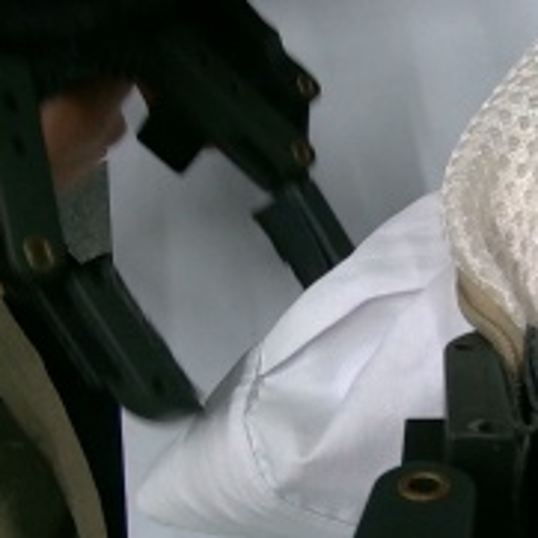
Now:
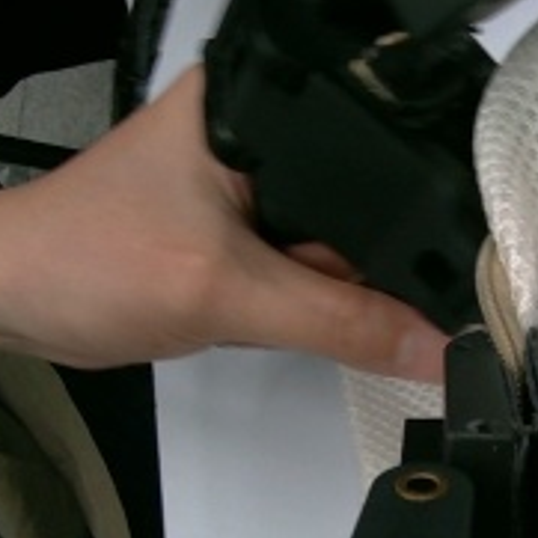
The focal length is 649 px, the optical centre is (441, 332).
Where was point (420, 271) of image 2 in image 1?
moved
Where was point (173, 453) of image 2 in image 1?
[131, 438]
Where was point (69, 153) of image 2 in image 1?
hidden
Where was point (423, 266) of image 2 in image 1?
moved
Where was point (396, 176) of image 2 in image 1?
moved
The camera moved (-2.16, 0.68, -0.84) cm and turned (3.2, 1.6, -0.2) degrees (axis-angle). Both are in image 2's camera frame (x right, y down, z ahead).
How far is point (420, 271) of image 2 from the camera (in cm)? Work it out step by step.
Match in image 1: it moved, so can't triangulate
Depth ≈ 14.2 cm
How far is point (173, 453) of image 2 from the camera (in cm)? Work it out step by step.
Match in image 1: (131, 438)
Lens distortion: small
With the camera's turn undone = (131, 438) rotated by (-3.2, -1.6, 0.2) degrees = (104, 476)
Disparity in x = 104 - 173 = -69 px
Pixels from centre = 104 - 441 = -337 px
Depth = (focal length × move right - pixels from centre × move ahead) / disparity = (649 × (-2.16) - (-337) × (-0.84)) / (-69) = (-1401.84 - 283.08) / (-69) = -1684.92 / (-69) = 24.4 cm
